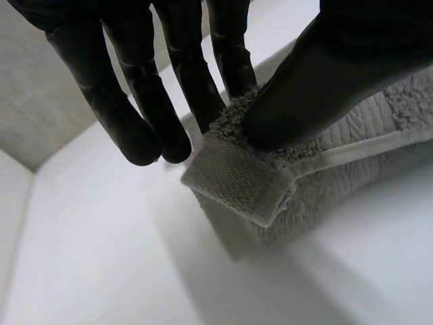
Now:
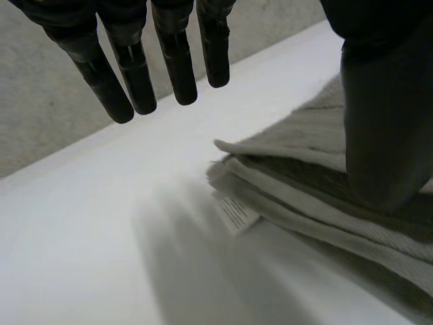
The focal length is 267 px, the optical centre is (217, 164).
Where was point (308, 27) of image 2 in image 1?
out of view
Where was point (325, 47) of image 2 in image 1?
out of view
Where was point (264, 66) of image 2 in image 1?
out of view
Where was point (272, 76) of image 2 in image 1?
out of view
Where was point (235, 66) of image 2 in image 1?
out of view
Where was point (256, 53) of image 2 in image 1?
out of view
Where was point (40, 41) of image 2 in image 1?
out of view
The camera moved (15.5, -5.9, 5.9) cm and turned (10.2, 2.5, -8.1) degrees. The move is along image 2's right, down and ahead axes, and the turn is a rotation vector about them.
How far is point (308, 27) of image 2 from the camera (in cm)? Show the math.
Match in image 1: out of view, so can't triangulate
Depth by eye ≈ 84.3 cm
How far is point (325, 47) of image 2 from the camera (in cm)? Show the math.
Match in image 1: out of view, so can't triangulate
Depth by eye ≈ 56.6 cm
